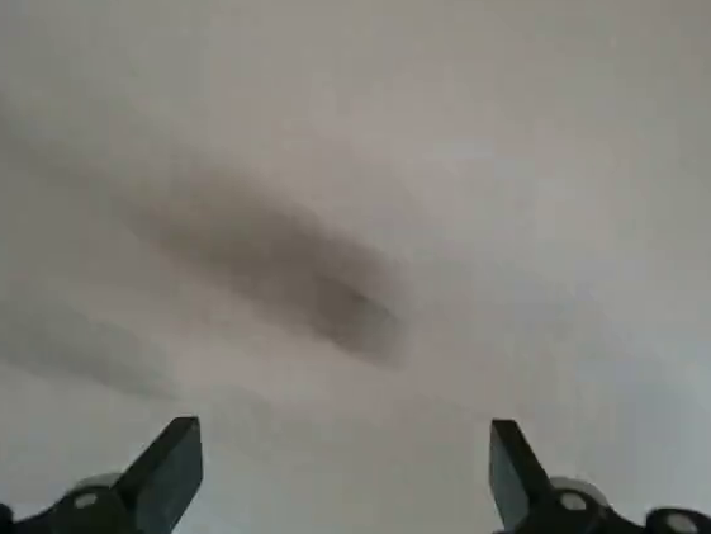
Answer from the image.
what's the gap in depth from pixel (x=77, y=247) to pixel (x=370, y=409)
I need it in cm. approximately 3.5 centimetres
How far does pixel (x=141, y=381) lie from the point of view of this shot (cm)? approximately 17.4 centimetres
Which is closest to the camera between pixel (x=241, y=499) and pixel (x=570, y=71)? pixel (x=570, y=71)
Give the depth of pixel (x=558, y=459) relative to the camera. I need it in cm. approximately 21.7 centimetres
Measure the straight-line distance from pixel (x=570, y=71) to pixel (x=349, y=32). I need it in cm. approximately 7.6 centimetres
